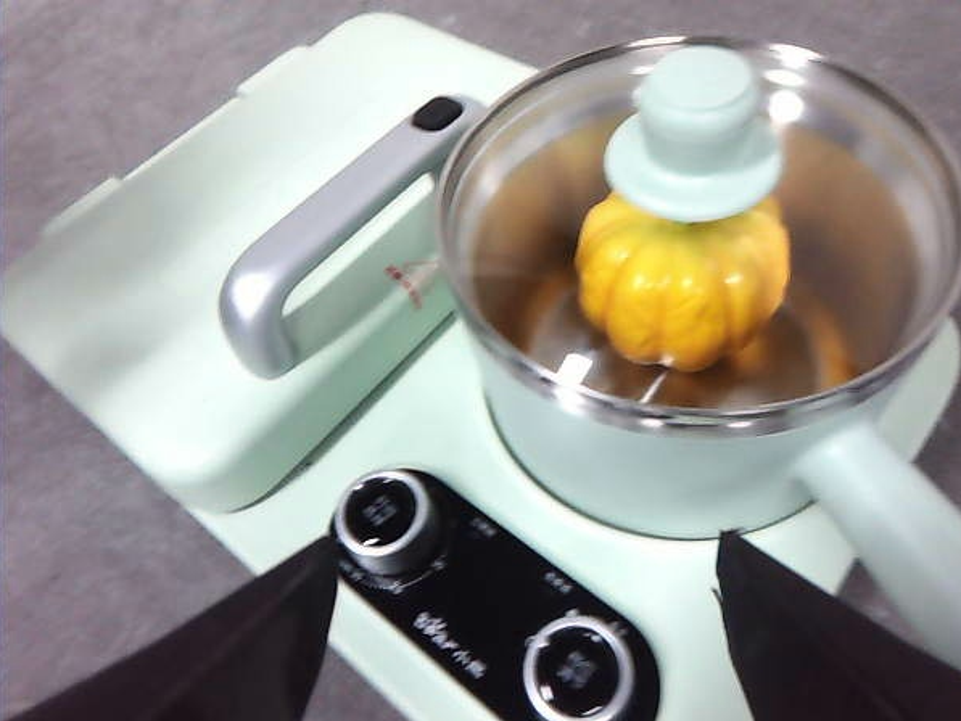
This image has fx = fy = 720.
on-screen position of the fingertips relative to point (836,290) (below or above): Below.
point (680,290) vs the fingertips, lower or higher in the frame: Higher.
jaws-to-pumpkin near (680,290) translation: Right by 5.5 cm; up by 1.0 cm; forward by 14.9 cm.
